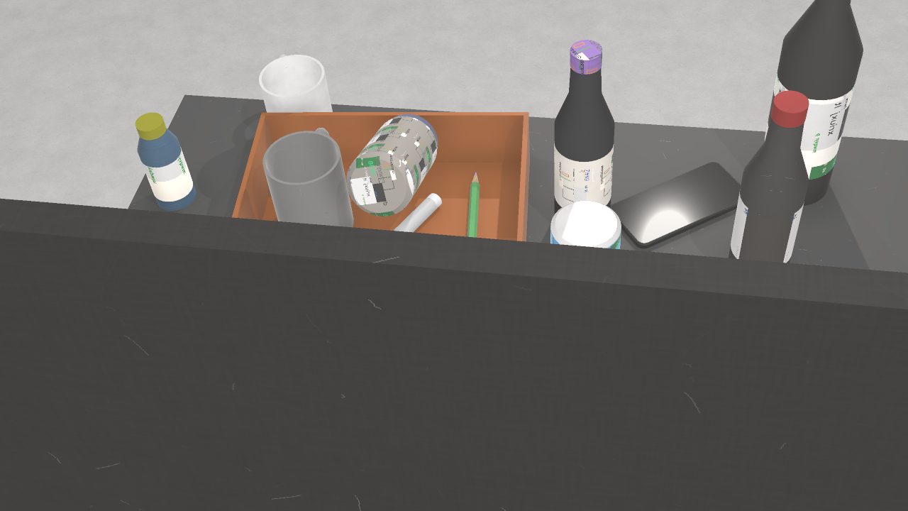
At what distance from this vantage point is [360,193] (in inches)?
44.16

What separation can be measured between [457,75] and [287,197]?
146.5 cm

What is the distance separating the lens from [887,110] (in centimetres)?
238.1

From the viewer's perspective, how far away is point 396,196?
1.115 metres

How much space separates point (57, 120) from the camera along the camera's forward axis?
2.550m

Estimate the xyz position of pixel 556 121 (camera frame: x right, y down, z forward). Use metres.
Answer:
(0.102, -0.134, 1.107)

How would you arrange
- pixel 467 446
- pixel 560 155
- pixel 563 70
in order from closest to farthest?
pixel 467 446, pixel 560 155, pixel 563 70

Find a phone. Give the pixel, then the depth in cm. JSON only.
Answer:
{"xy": [677, 204], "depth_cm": 120.7}

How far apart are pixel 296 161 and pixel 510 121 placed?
0.238 meters

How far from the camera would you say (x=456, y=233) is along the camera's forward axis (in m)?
1.209

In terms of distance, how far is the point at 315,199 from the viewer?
3.767ft

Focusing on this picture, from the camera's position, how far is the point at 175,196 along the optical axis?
1.251 metres

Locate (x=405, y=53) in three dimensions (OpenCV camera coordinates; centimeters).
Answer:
(-11.4, -47.5, 262.3)

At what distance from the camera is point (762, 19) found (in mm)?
2614

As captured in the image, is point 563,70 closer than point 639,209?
No

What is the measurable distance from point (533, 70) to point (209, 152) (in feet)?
4.412

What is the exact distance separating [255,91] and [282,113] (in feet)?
4.472

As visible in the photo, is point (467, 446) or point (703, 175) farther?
point (703, 175)
